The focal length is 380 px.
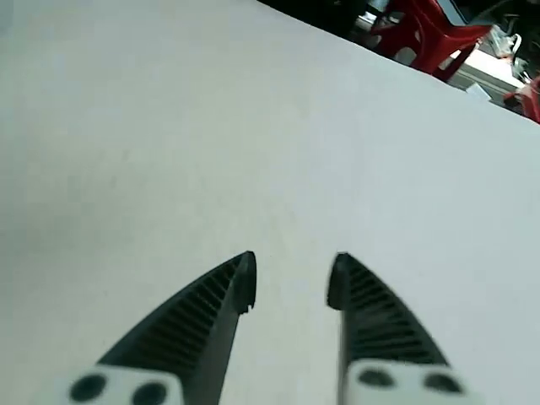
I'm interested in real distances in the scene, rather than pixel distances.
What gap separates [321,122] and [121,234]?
228 mm

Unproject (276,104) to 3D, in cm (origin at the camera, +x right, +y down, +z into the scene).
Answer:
(-0.3, -10.3, 39.7)

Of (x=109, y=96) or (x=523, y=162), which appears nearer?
(x=109, y=96)

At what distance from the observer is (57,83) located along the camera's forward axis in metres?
0.33

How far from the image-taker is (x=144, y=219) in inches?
12.24

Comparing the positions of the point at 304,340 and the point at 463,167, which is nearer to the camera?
the point at 304,340

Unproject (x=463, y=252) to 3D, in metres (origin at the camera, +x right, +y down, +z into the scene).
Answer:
(0.194, 0.052, 0.402)

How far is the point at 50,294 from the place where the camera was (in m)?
0.27

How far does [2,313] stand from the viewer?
0.843ft

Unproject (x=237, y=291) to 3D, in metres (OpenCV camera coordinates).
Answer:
(-0.013, 0.027, 0.117)

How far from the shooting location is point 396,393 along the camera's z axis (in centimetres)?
7.3

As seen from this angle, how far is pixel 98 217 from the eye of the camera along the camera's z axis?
0.30 metres

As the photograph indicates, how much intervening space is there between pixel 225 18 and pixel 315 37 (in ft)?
0.35

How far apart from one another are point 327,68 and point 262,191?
18.2 cm

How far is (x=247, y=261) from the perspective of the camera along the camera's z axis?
12.6 centimetres

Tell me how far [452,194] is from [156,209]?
0.32 m

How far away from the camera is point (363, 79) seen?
0.45m

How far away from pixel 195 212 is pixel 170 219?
0.02m

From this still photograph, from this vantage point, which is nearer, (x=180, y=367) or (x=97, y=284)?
(x=180, y=367)

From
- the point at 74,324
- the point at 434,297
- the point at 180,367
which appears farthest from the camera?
the point at 434,297

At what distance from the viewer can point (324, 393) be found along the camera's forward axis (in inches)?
11.98

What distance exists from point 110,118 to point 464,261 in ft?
1.22

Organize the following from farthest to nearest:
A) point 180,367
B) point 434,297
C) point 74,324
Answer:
point 434,297, point 74,324, point 180,367
